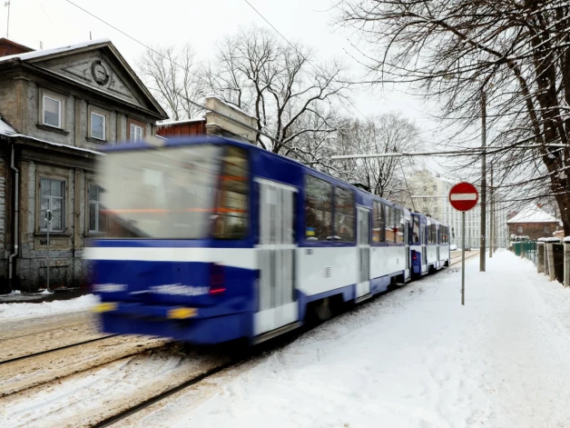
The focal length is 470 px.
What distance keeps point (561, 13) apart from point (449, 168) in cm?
387

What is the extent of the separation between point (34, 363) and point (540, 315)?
31.2ft

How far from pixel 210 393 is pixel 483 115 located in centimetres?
673

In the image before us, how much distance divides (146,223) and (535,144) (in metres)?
6.28

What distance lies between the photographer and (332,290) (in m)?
9.20

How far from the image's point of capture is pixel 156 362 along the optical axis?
6.43m

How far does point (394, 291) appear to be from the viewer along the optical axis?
15509mm

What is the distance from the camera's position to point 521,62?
22.7ft

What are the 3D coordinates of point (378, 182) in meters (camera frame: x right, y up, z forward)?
(8.42, 2.88, 42.80)

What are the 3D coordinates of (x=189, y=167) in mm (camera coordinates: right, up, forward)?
(-1225, 593, 6057)

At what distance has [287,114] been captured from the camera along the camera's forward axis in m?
35.3

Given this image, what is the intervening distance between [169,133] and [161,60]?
1612 cm

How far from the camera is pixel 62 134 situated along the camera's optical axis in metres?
18.5

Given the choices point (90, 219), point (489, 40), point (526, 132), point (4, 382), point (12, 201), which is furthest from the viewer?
point (90, 219)

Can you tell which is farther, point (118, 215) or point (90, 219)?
point (90, 219)

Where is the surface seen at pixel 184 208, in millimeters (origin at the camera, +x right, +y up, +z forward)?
(-1269, 69, 5991)

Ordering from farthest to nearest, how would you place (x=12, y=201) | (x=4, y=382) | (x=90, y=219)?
(x=90, y=219) → (x=12, y=201) → (x=4, y=382)

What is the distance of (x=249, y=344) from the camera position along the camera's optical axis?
6.27m

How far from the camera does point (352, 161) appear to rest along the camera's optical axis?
40.2 meters

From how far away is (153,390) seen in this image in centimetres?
525

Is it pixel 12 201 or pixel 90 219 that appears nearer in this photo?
pixel 12 201

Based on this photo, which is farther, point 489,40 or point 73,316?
point 73,316

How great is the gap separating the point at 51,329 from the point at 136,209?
14.3 ft
